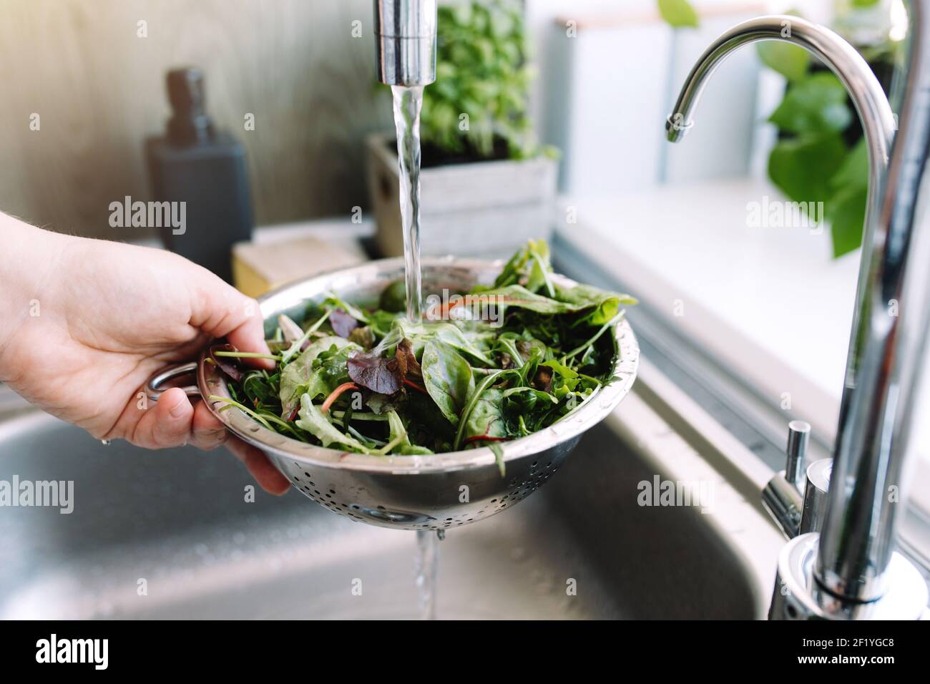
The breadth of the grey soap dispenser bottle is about 7.8 cm.
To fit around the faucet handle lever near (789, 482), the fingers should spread 1.8 cm.
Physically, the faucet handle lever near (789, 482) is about 6.1 cm in length.
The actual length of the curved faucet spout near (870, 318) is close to 24.8 cm.
